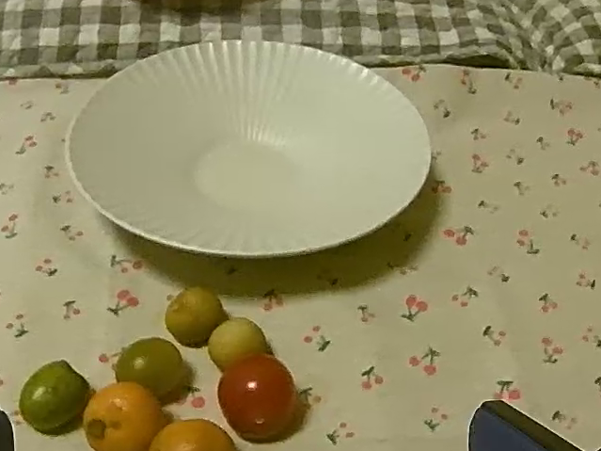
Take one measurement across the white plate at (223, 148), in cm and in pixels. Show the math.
Physical size ≈ 21.2 cm
Opposite edges: (67, 149), (430, 149)
Apparent size = 430 − 67 = 363 px
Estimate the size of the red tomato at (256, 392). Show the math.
Physical size ≈ 3.8 cm
Opposite edges: (240, 360), (278, 436)
Apparent size = √((278 − 240)² + (436 − 360)²) = 85 px
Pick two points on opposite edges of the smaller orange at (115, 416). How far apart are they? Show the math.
Physical size ≈ 3.2 cm
Opposite edges: (89, 399), (152, 441)
Apparent size = √((152 − 89)² + (441 − 399)²) = 76 px
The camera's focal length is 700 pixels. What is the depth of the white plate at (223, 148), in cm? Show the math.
Distance from the camera = focal length × physical size / apparent size = 700 × 21.2 / 363 = 40.9 cm
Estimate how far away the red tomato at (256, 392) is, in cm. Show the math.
Distance from the camera = focal length × physical size / apparent size = 700 × 3.8 / 85 = 31.3 cm
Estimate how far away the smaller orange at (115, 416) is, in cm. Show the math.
Distance from the camera = focal length × physical size / apparent size = 700 × 3.2 / 76 = 29.5 cm
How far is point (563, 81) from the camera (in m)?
0.496
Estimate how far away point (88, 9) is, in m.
0.515
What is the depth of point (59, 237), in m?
0.396
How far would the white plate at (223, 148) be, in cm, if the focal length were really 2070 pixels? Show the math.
Distance from the camera = focal length × physical size / apparent size = 2070 × 21.2 / 363 = 120.9 cm
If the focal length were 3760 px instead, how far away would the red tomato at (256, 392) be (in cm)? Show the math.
Distance from the camera = focal length × physical size / apparent size = 3760 × 3.8 / 85 = 168.1 cm
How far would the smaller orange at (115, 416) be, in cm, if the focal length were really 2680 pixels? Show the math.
Distance from the camera = focal length × physical size / apparent size = 2680 × 3.2 / 76 = 112.8 cm
